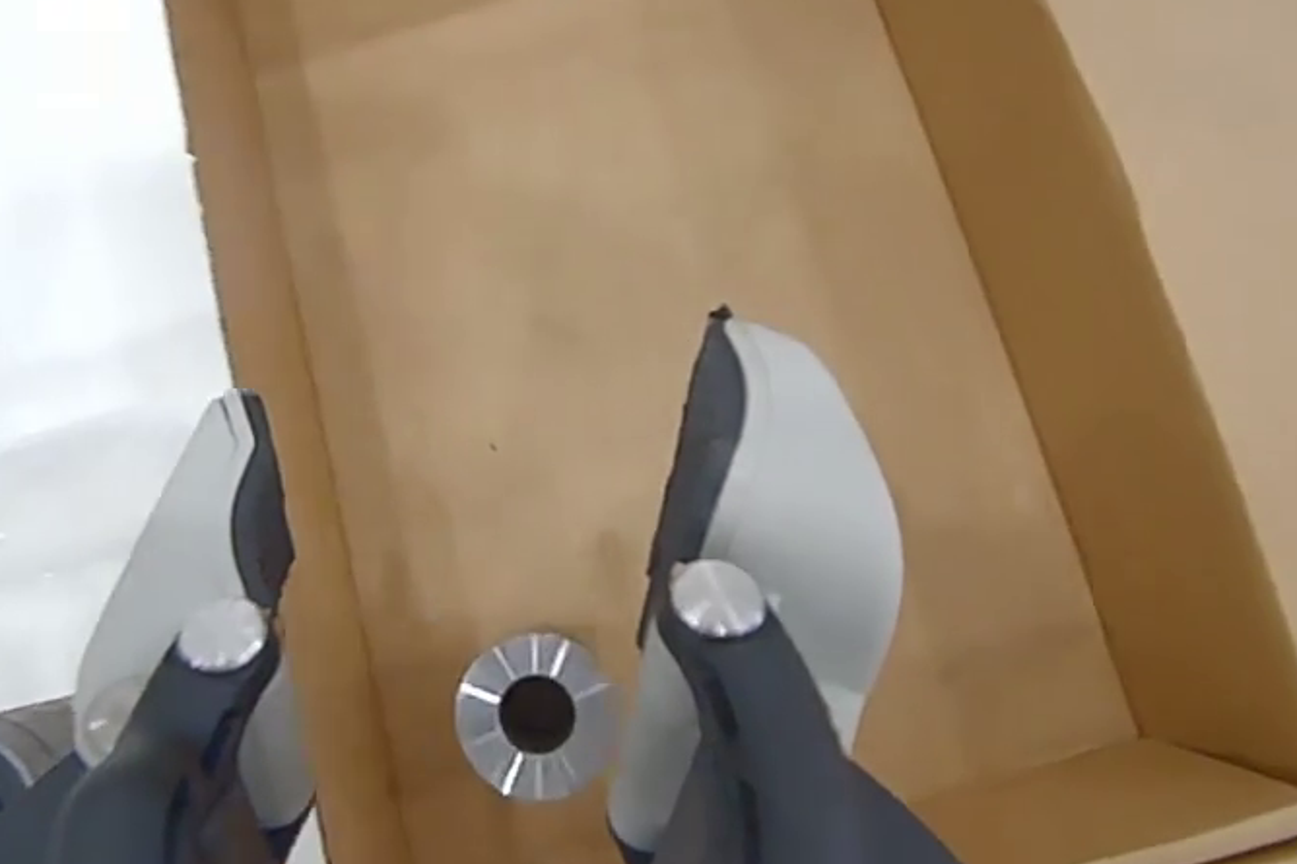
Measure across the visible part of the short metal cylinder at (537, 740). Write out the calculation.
True size: about 3.8 cm
Edge pixels: (523, 636), (546, 801)
Apparent size = sqrt((546 - 523)^2 + (801 - 636)^2) = 167 px
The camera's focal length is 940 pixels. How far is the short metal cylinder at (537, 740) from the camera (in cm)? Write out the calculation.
Depth = focal length * true size / apparent size = 940 * 3.8 / 167 = 21.4 cm
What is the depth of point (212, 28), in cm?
27.3
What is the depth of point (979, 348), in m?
0.261
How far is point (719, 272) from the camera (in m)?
0.274
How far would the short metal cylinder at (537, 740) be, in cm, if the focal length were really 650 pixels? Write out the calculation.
Depth = focal length * true size / apparent size = 650 * 3.8 / 167 = 14.8 cm
